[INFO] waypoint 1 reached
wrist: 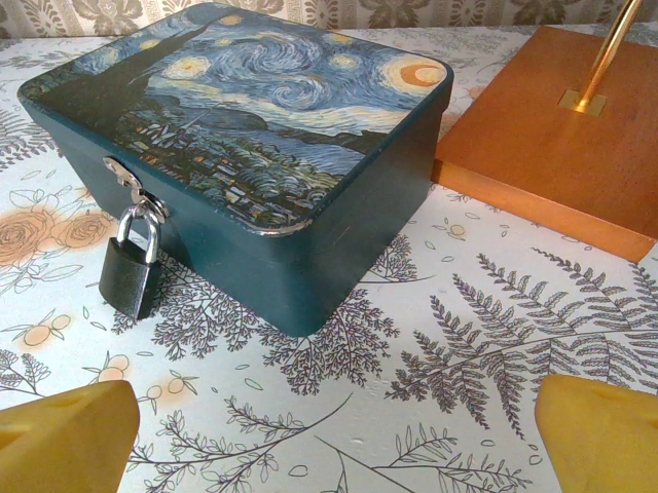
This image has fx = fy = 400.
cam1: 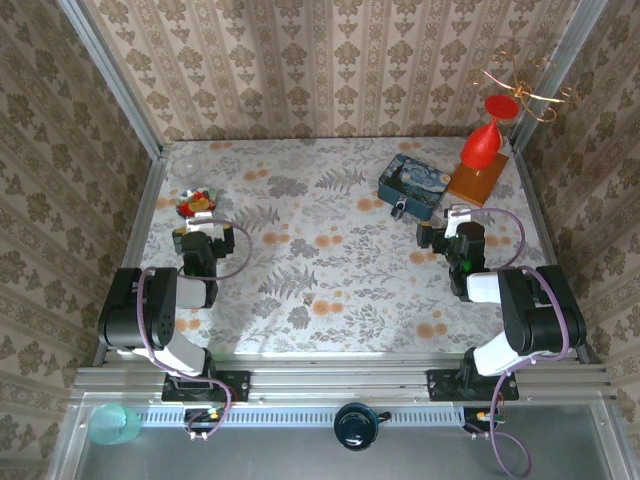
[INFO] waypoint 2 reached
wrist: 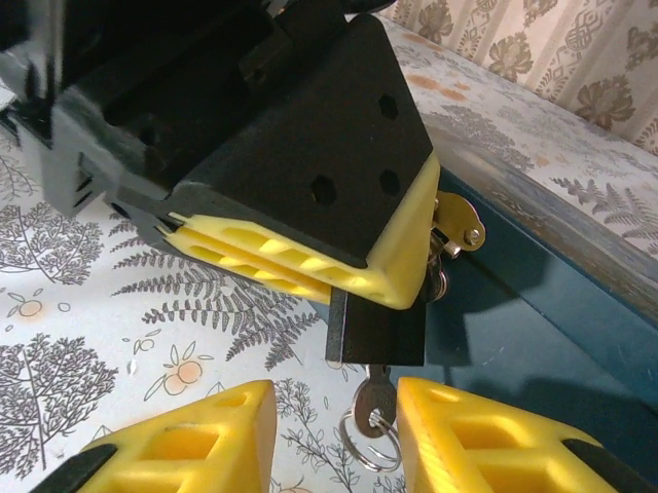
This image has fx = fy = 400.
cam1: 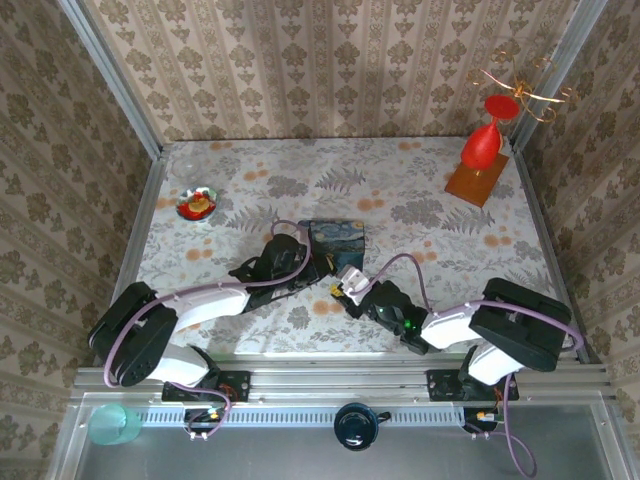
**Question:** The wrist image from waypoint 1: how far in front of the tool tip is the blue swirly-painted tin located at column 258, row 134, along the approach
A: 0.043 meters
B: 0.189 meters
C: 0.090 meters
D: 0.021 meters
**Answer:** C: 0.090 meters

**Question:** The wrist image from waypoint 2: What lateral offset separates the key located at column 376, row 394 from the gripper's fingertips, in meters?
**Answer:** Right 0.011 meters.

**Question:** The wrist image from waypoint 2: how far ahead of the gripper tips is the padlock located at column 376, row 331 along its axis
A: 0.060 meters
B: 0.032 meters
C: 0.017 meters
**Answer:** C: 0.017 meters

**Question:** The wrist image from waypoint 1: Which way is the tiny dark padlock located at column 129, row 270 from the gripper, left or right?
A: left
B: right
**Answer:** A: left

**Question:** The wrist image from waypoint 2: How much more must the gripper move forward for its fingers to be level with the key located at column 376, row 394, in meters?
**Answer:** 0.013 meters.

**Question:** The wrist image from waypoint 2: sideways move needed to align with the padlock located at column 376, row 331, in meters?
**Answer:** Right 0.011 meters.

